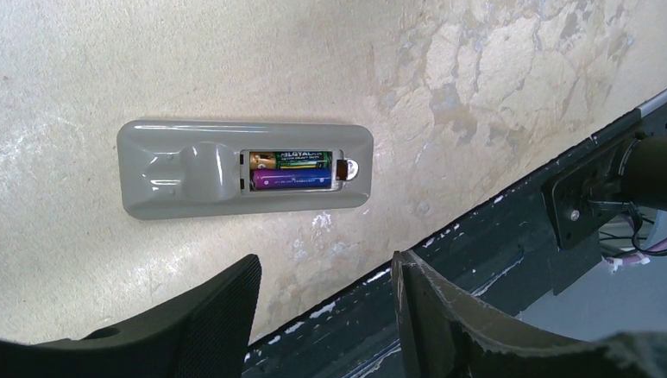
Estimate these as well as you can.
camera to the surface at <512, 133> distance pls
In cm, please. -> Around 27.9 centimeters.
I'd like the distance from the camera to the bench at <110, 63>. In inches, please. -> I'd say 7.1 inches.
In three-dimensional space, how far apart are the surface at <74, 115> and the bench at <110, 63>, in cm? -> Somewhere around 2.9 centimeters.
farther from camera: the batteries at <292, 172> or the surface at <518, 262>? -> It would be the surface at <518, 262>.
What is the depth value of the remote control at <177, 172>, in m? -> I'd say 0.181 meters.
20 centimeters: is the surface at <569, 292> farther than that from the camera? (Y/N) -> Y
